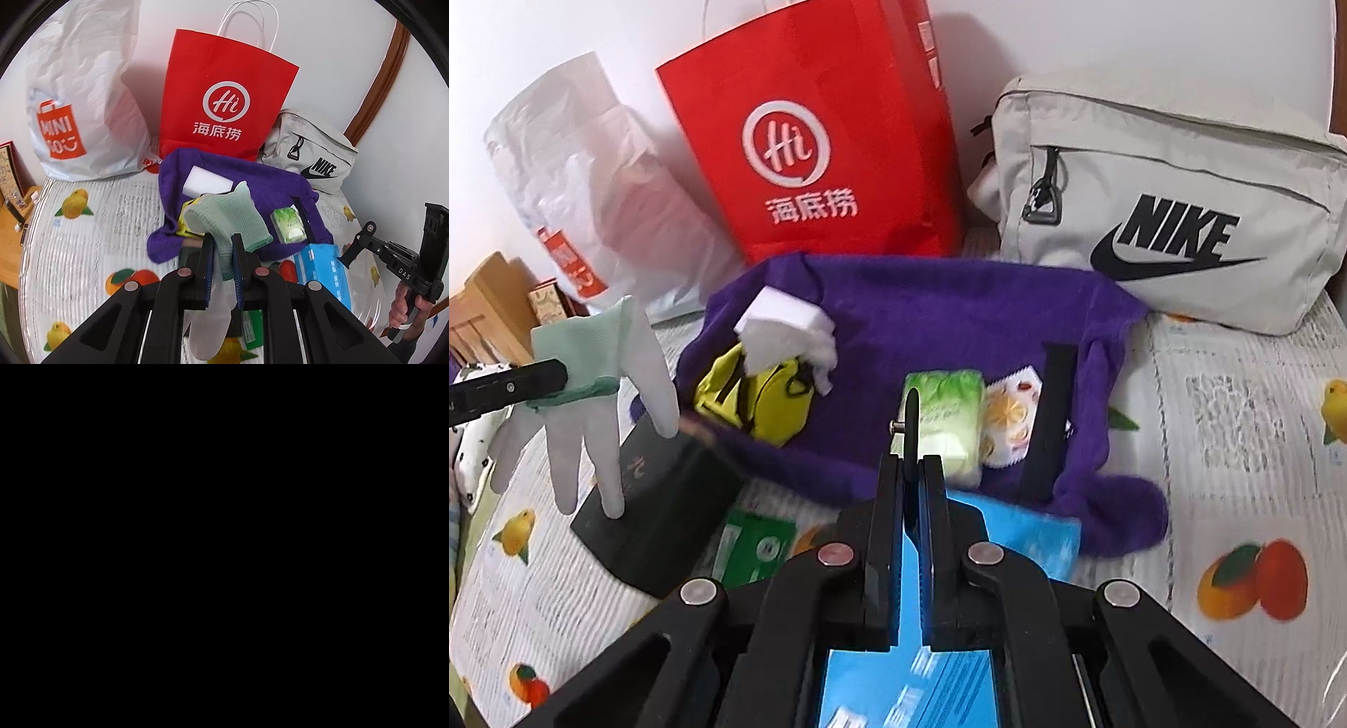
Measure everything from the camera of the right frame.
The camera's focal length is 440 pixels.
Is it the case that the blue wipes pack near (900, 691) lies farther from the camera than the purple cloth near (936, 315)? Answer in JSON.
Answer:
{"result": false}
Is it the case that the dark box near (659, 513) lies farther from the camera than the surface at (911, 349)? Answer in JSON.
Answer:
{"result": false}
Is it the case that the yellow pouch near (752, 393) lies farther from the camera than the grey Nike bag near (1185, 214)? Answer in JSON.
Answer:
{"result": true}
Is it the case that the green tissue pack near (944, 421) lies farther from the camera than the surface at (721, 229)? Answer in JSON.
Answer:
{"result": false}
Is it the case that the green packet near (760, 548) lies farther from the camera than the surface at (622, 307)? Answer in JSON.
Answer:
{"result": true}
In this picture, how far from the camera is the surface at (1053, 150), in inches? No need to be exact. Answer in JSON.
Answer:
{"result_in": 12}
